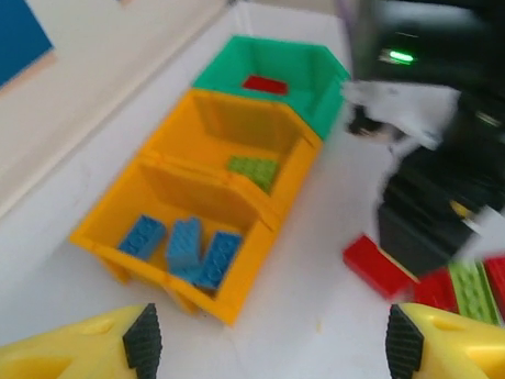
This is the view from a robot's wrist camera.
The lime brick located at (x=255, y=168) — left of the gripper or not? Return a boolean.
true
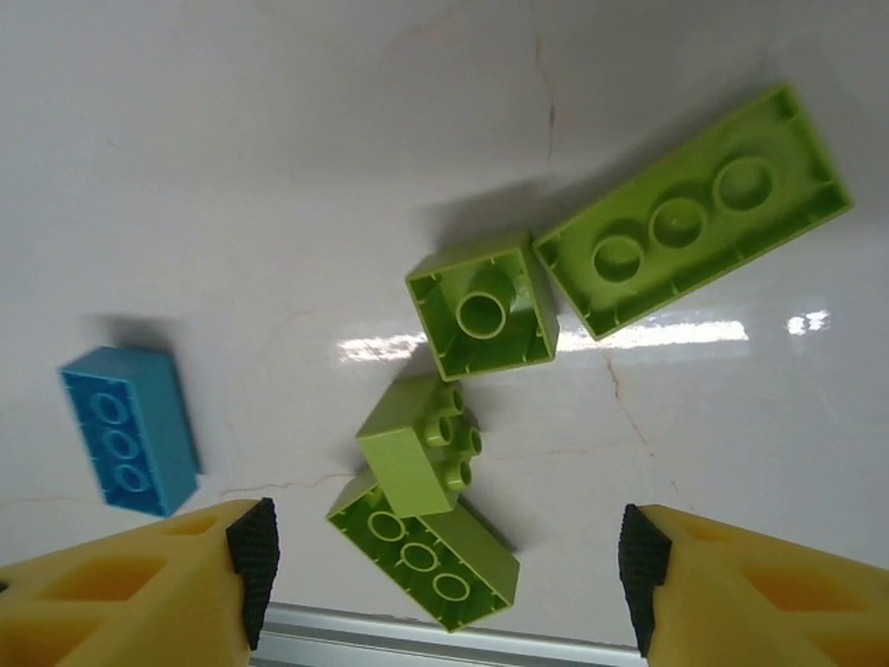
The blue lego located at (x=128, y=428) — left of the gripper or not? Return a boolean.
true
